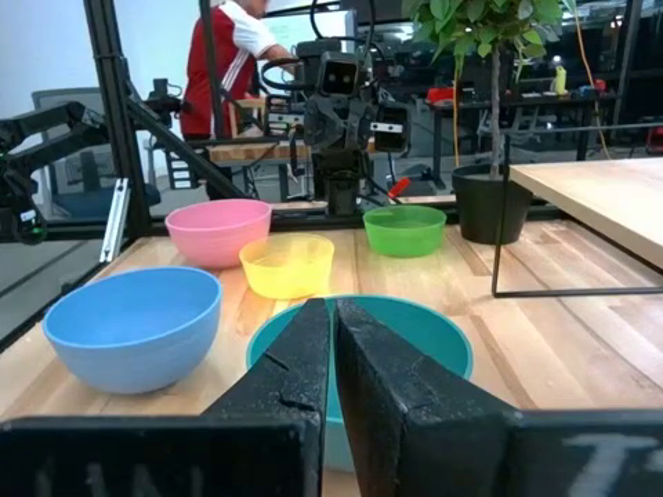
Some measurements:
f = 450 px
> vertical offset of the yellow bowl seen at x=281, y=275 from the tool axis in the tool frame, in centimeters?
down by 15.4 centimeters
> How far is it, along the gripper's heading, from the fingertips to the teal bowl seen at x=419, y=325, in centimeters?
20.6 centimeters
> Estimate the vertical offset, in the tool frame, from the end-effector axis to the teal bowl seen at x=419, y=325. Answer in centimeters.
down by 11.7 centimeters
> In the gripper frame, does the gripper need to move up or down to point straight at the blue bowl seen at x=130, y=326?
down
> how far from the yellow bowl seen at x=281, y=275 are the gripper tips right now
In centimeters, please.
41.6 centimeters
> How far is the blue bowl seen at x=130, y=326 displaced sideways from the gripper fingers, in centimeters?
left by 17.7 centimeters
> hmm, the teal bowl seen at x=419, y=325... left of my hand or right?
right
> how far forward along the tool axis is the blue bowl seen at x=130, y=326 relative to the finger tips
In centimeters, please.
29.9 centimeters
